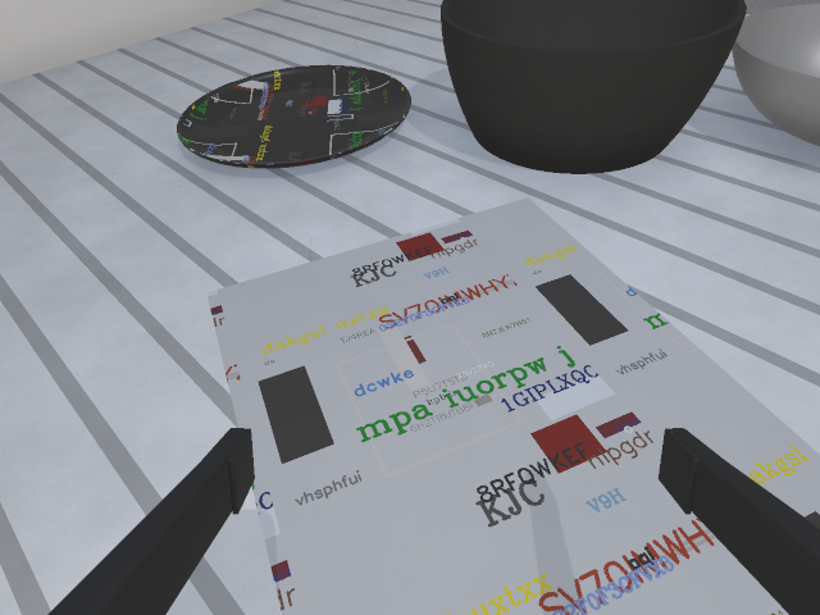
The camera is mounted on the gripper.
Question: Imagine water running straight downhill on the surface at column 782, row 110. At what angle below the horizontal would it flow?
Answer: ~55 deg

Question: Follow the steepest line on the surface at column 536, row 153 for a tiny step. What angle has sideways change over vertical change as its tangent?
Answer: ~23 deg

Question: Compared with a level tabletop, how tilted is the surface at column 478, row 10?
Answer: ~83 deg

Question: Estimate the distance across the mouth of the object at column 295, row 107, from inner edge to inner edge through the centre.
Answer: ~19 centimeters

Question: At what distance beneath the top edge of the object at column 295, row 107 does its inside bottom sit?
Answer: ~1 centimeter

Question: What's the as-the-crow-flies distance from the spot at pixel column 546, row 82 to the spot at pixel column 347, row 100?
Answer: ~22 centimeters

